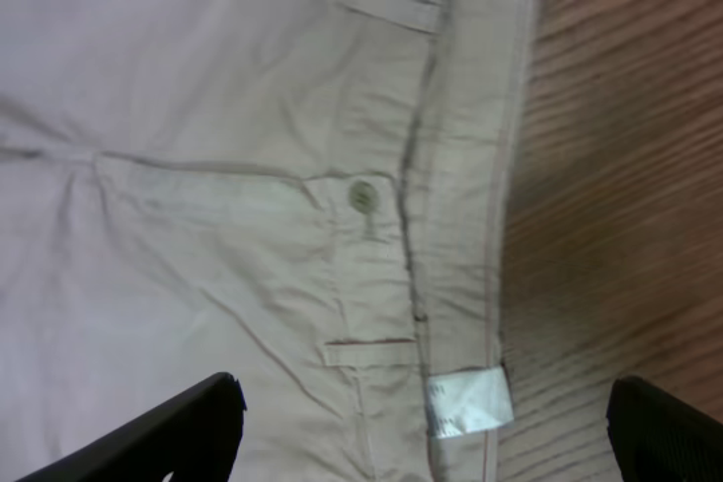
Operator: Is the fabric at (257, 142) within 2in of the gripper's line of approach?
Robot: No.
Operator: Is the white label at (469, 394) within 1.8in of the gripper's line of approach?
Robot: No.
Operator: Tool tip moves 2in along its heading. Still short of the white label at (469, 394) afterwards?
Robot: Yes.
Operator: With 17in more along my pointing direction, would I still be short of the fabric at (257, 142)?
Robot: No.
